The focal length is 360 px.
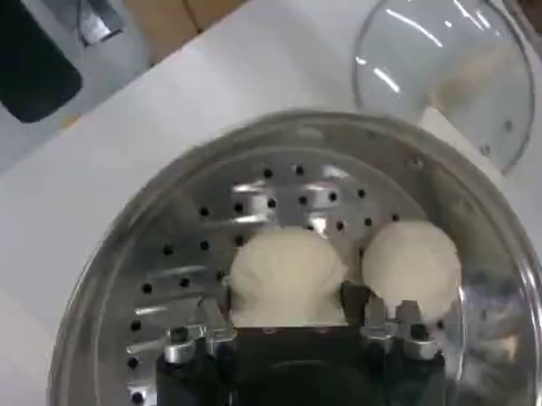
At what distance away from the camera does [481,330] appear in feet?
0.882

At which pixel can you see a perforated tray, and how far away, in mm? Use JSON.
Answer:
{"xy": [173, 270], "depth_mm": 240}

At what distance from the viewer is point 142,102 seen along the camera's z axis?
40.0cm

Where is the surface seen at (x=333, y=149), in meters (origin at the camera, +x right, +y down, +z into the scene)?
(0.047, -0.040, 0.269)

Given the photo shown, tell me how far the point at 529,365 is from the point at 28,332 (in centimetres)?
42.4

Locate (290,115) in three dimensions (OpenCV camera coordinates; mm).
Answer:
(11, -47, 194)

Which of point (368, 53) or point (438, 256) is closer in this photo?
point (438, 256)

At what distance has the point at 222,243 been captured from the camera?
0.250 m

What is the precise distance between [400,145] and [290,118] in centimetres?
7.8

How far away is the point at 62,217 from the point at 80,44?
63.0cm

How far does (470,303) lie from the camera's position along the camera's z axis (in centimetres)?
27.8

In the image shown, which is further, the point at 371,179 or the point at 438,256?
the point at 371,179

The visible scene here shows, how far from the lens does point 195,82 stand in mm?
419

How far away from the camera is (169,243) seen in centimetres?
24.0

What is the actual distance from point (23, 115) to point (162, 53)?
45.2cm

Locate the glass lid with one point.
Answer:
(445, 71)

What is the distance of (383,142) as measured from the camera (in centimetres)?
23.6

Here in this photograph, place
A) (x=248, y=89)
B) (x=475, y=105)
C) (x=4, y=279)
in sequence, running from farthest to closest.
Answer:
(x=475, y=105), (x=248, y=89), (x=4, y=279)

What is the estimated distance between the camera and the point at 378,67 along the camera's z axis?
0.477 meters
